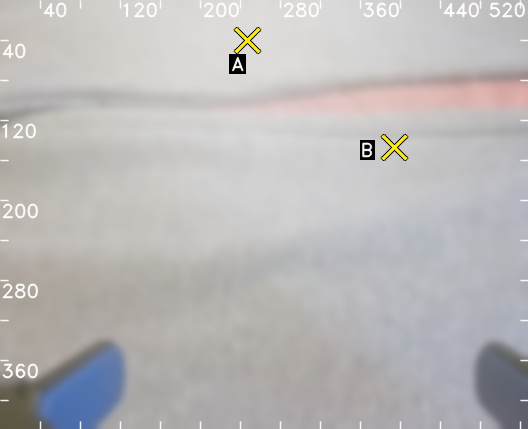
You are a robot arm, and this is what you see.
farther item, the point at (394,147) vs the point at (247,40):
The point at (247,40)
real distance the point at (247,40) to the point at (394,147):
0.138 metres
